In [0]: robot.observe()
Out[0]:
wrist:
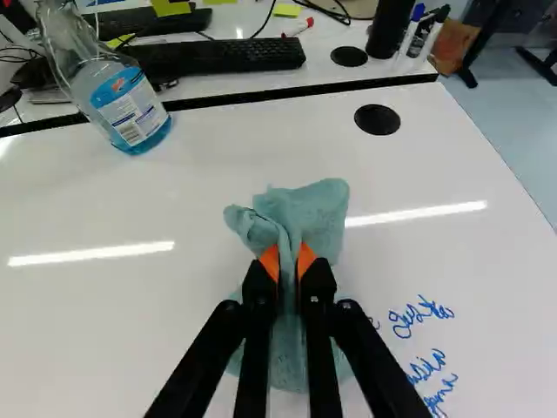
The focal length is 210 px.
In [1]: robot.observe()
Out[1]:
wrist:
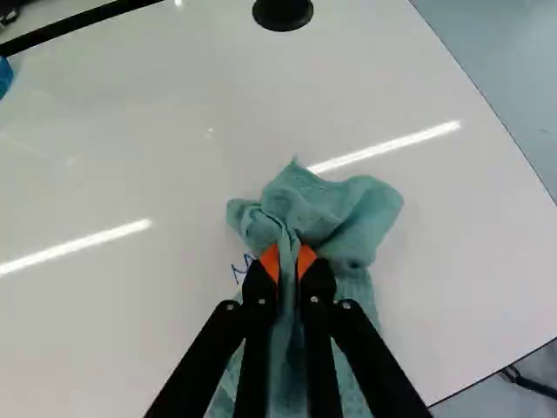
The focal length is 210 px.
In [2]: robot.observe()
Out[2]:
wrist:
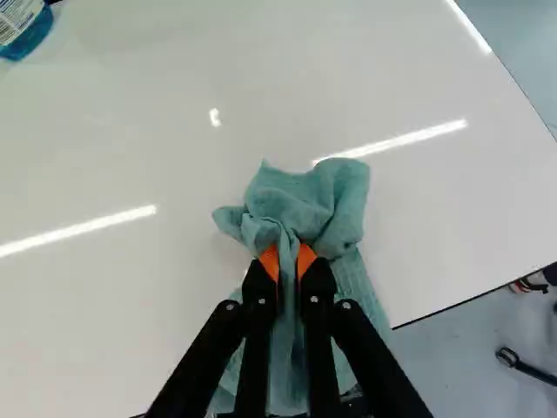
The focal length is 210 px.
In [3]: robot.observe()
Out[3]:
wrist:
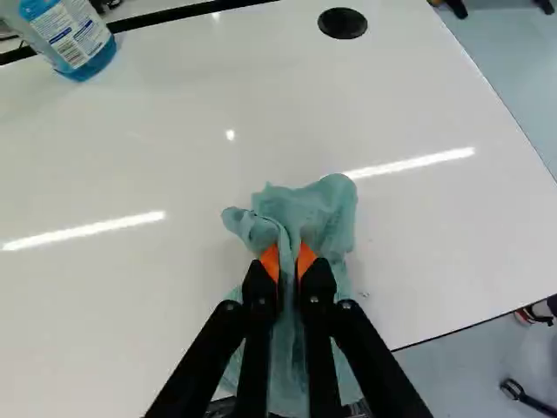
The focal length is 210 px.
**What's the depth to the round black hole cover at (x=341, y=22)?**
roughly 37.2 cm

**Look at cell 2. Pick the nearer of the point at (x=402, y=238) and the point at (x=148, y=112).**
the point at (x=402, y=238)

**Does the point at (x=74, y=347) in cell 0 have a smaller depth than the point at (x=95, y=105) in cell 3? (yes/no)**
yes

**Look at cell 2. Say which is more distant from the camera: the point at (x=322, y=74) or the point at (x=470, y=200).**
the point at (x=322, y=74)

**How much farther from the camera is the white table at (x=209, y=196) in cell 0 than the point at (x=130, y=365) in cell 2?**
15.1 cm

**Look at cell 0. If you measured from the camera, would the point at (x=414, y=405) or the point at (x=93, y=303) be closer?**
the point at (x=414, y=405)

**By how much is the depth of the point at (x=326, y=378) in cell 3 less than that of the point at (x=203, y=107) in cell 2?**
16.5 cm

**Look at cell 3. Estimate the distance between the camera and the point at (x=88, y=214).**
roughly 26.1 cm

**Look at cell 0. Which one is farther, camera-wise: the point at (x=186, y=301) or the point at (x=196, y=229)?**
the point at (x=196, y=229)

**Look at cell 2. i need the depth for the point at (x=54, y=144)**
roughly 24.0 cm

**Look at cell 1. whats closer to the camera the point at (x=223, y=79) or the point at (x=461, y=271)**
the point at (x=461, y=271)

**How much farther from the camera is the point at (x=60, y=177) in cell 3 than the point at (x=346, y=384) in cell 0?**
5.2 cm

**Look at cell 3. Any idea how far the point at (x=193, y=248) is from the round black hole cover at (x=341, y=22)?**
roughly 46.0 cm

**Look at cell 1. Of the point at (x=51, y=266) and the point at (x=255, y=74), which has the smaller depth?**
the point at (x=51, y=266)

